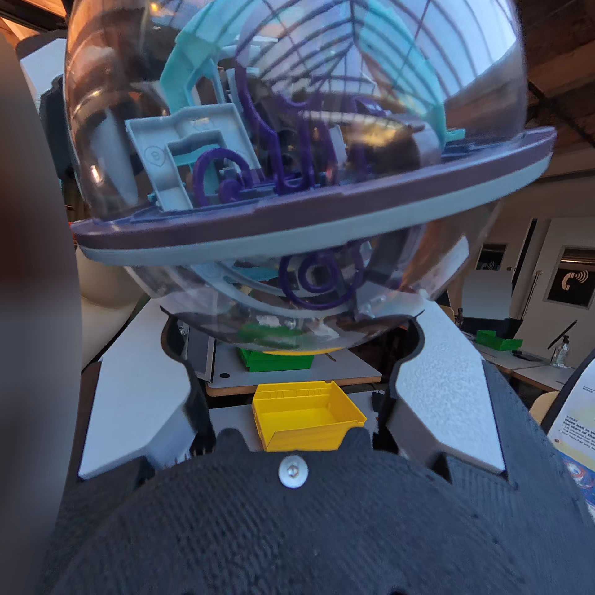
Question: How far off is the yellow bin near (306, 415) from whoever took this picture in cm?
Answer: Approximately 85.9 cm.

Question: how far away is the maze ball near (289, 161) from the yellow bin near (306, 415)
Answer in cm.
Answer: Roughly 91.1 cm in a straight line.

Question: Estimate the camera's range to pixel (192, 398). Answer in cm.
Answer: I'd say 6.9 cm.

